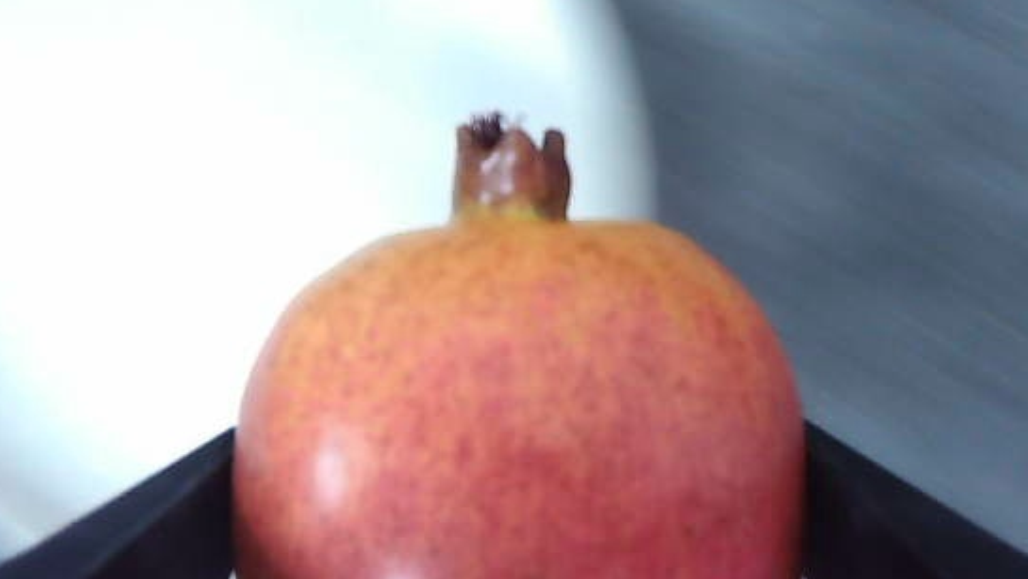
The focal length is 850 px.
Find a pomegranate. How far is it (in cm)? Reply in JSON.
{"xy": [519, 468], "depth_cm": 8.7}
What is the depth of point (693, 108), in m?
0.201
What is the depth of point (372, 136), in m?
0.214
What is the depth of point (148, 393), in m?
0.227
